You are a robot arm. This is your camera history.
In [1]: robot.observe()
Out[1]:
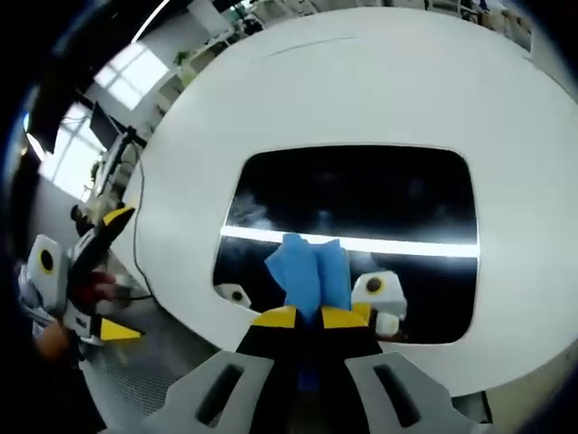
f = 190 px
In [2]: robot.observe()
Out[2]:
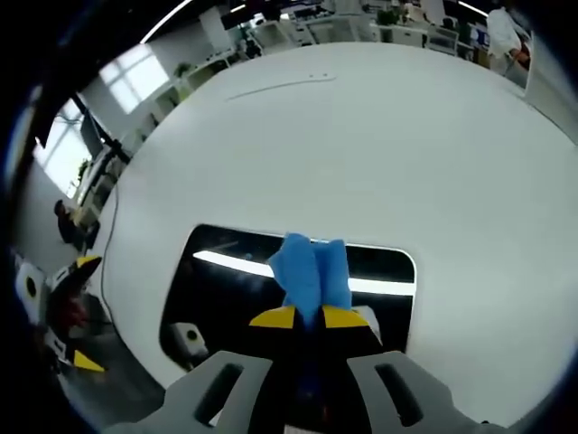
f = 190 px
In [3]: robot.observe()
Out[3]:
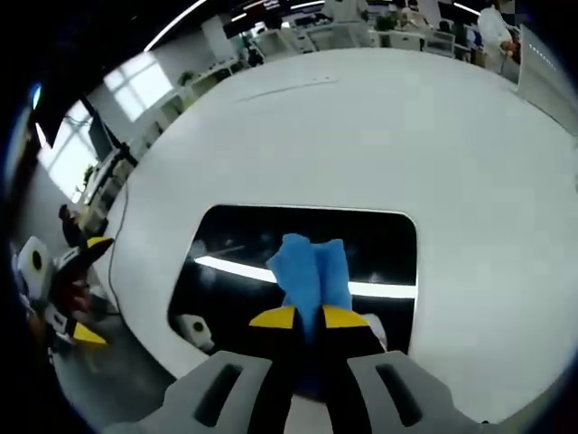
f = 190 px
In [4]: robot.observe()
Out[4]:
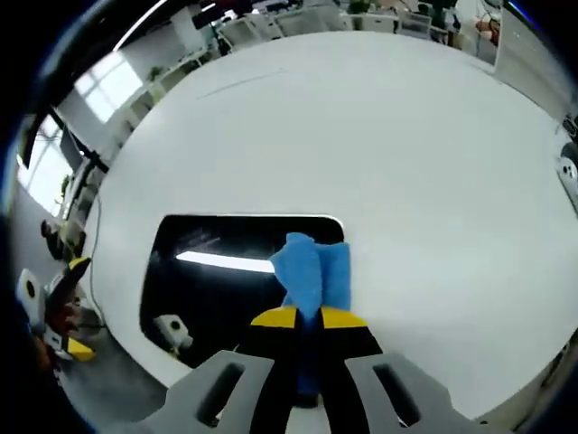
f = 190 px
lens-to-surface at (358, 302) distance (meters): 0.127
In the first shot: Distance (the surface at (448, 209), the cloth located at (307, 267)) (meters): 0.114
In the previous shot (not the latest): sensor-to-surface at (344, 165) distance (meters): 0.202
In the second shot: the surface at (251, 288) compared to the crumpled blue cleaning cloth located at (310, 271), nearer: crumpled blue cleaning cloth located at (310, 271)
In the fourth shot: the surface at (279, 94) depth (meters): 0.279
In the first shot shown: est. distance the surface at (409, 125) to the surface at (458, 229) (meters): 0.111
